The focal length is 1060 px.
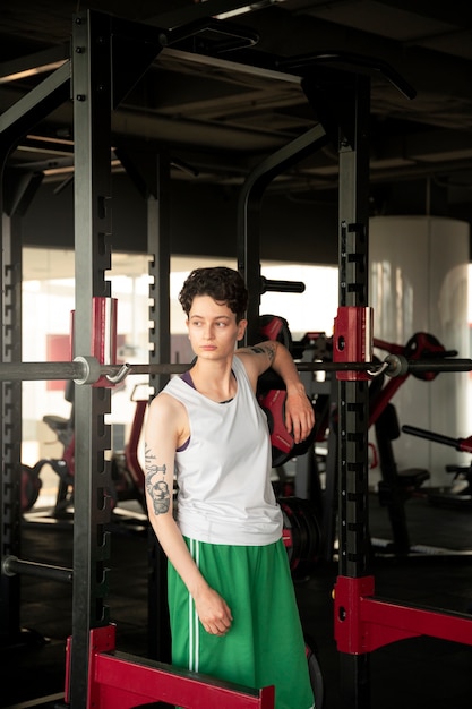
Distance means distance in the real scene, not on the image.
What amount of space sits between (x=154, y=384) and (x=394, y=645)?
57.9 inches

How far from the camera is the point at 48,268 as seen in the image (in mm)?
7949

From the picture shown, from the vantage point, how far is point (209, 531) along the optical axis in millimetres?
2283

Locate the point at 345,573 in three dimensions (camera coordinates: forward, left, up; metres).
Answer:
(3.10, -0.32, -0.64)

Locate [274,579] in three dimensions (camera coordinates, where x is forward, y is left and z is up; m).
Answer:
(2.38, -0.09, -0.50)

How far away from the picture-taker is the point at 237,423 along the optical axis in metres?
2.32

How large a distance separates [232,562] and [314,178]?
641 centimetres

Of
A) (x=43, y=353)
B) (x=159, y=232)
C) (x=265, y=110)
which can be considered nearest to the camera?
(x=159, y=232)

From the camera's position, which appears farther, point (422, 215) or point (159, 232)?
point (422, 215)

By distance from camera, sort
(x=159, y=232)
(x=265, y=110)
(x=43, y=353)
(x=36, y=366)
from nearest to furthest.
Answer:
1. (x=36, y=366)
2. (x=159, y=232)
3. (x=265, y=110)
4. (x=43, y=353)

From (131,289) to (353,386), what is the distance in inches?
217

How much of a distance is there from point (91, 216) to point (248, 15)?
2156 mm

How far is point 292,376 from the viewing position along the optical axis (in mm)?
2680

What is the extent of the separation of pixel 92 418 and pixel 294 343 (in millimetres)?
1554

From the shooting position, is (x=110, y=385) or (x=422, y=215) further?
(x=422, y=215)

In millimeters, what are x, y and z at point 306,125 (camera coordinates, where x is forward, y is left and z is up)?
(7047, -465, 1517)

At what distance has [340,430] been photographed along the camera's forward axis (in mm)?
3100

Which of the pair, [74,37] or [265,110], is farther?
[265,110]

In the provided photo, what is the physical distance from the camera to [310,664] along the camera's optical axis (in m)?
3.04

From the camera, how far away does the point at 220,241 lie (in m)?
8.88

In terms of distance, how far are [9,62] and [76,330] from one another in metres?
0.99

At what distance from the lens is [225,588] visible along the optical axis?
7.49 feet

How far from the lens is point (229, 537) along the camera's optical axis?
2.28 m
